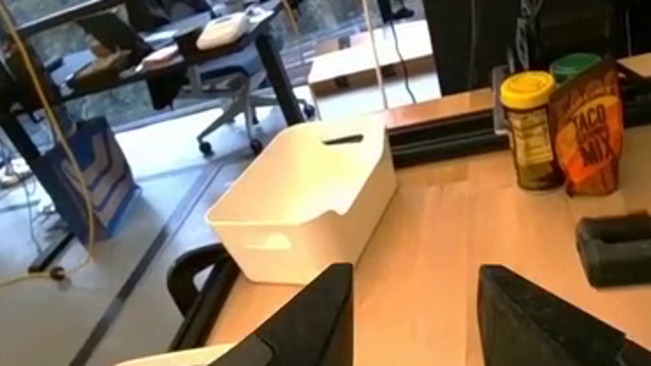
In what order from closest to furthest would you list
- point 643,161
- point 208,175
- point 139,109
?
point 643,161, point 208,175, point 139,109

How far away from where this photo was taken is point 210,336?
0.53m

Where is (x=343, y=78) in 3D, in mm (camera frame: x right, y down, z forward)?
(107, -590, 3233)

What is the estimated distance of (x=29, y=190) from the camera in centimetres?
360.4

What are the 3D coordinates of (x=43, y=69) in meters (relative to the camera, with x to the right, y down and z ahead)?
(-1.030, -0.414, 2.119)

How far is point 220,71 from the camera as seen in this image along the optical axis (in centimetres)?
301.6

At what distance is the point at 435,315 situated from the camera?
45.7 centimetres

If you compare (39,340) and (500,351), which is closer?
(500,351)

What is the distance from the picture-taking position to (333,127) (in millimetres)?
656

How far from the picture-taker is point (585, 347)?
2.72 inches

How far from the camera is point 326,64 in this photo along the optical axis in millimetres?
3415

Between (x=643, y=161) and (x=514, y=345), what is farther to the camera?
(x=643, y=161)

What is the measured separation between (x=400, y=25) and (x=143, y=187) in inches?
67.16

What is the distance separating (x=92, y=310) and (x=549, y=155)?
2.17 meters

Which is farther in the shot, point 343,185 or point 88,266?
point 88,266

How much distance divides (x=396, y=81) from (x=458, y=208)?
260.0 centimetres

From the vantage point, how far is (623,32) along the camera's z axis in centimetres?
86.9

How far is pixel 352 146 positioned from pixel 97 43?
1956 mm

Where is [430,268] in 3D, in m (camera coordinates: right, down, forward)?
(0.095, 0.077, 0.510)

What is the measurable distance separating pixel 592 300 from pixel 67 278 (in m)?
2.56

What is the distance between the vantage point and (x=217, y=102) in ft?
11.53

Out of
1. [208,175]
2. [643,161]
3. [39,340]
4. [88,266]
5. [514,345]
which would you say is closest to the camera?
[514,345]

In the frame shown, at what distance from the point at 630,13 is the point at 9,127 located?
250.3 cm
